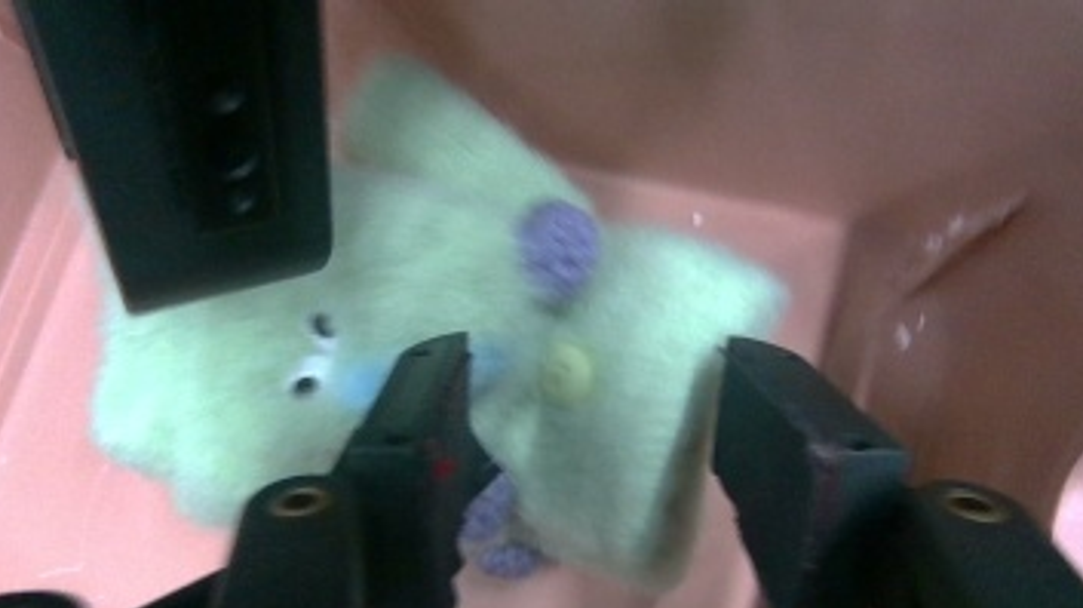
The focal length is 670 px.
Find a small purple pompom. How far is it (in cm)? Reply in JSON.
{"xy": [559, 234], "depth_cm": 10.0}
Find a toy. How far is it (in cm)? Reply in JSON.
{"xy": [599, 308], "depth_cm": 10.1}
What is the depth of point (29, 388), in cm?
18.7
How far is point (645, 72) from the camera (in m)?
0.126
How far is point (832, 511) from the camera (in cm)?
7.0
